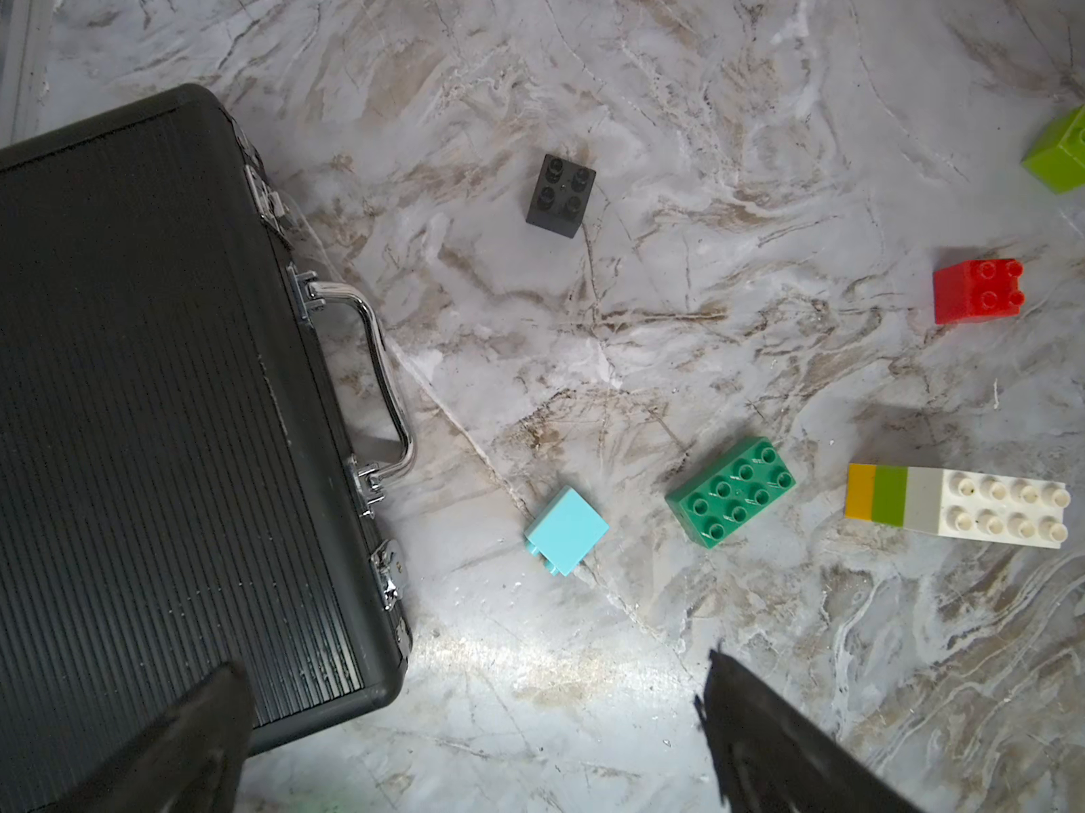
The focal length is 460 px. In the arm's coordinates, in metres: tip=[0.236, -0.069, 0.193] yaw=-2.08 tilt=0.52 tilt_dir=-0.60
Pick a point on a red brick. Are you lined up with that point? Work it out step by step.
Red brick: at (978, 290)
Where the gripper would land: (460, 525)
Error right in the image ≈ 0.307 m
Error up in the image ≈ 0.131 m
Image right, in the arm's axes = (cos(yaw), sin(yaw)) = (cos(-2.08), sin(-2.08)) = (-0.487, -0.873)
Image up, in the arm's axes = (-sin(yaw), cos(yaw)) = (0.873, -0.487)
Move = error right · image right + error up · image up = 0.307 · (-0.487, -0.873) + 0.131 · (0.873, -0.487) = (-0.035, -0.332) m
New position = tip + move = (0.236, -0.069) + (-0.035, -0.332) = (0.201, -0.401) m
Length of the move = √((-0.035)² + (-0.332)²) = 0.334 m
Lined up (within 0.02 m)? 0.334 ≥ 0.02, so no
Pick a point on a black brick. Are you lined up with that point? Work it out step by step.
Black brick: at (561, 195)
Where the gripper would land: (460, 525)
Error right in the image ≈ 0.059 m
Error up in the image ≈ 0.183 m
Image right, in the arm's axes = (cos(yaw), sin(yaw)) = (cos(-2.08), sin(-2.08)) = (-0.487, -0.873)
Image up, in the arm's axes = (-sin(yaw), cos(yaw)) = (0.873, -0.487)
Move = error right · image right + error up · image up = 0.059 · (-0.487, -0.873) + 0.183 · (0.873, -0.487) = (0.131, -0.141) m
New position = tip + move = (0.236, -0.069) + (0.131, -0.141) = (0.367, -0.210) m
Length of the move = √(0.131² + (-0.141)²) = 0.192 m
Lined up (within 0.02 m)? 0.192 ≥ 0.02, so no
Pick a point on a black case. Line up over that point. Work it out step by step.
Black case: at (79, 422)
Where the gripper would land: (460, 525)
Error right in the image ≈ -0.180 m
Error up in the image ≈ 0.058 m
Image right, in the arm's axes = (cos(yaw), sin(yaw)) = (cos(-2.08), sin(-2.08)) = (-0.487, -0.873)
Image up, in the arm's axes = (-sin(yaw), cos(yaw)) = (0.873, -0.487)
Move = error right · image right + error up · image up = -0.180 · (-0.487, -0.873) + 0.058 · (0.873, -0.487) = (0.138, 0.129) m
New position = tip + move = (0.236, -0.069) + (0.138, 0.129) = (0.374, 0.060) m
Length of the move = √(0.138² + 0.129²) = 0.189 m
Lined up before moving (within 0.02 m)? 0.189 ≥ 0.02, so no
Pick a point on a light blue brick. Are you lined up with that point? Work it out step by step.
Light blue brick: at (566, 529)
Where the gripper would land: (460, 525)
Error right in the image ≈ 0.062 m
Error up in the image ≈ 0.000 m
Image right, in the arm's axes = (cos(yaw), sin(yaw)) = (cos(-2.08), sin(-2.08)) = (-0.487, -0.873)
Image up, in the arm's axes = (-sin(yaw), cos(yaw)) = (0.873, -0.487)
Move = error right · image right + error up · image up = 0.062 · (-0.487, -0.873) + 0.000 · (0.873, -0.487) = (-0.030, -0.054) m
New position = tip + move = (0.236, -0.069) + (-0.030, -0.054) = (0.206, -0.123) m
Length of the move = √((-0.030)² + (-0.054)²) = 0.062 m
Lined up (within 0.02 m)? 0.062 ≥ 0.02, so no
